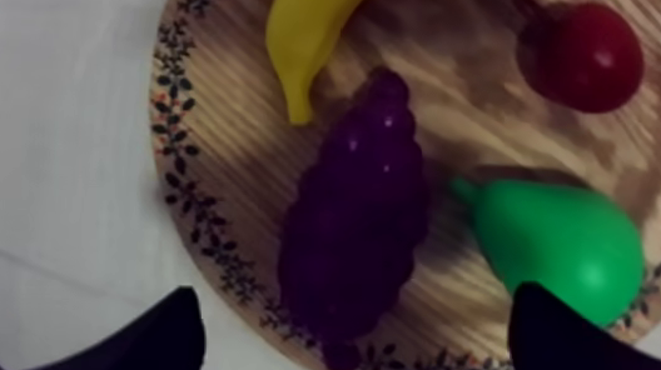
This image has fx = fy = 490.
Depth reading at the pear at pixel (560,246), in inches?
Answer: 6.6 inches
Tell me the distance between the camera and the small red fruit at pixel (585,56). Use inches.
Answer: 6.3 inches
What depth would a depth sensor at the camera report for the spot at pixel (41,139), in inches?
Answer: 10.0 inches
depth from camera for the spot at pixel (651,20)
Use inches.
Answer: 7.1 inches
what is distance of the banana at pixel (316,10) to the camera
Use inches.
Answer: 7.2 inches
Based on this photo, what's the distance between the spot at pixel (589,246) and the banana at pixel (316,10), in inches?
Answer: 5.5 inches
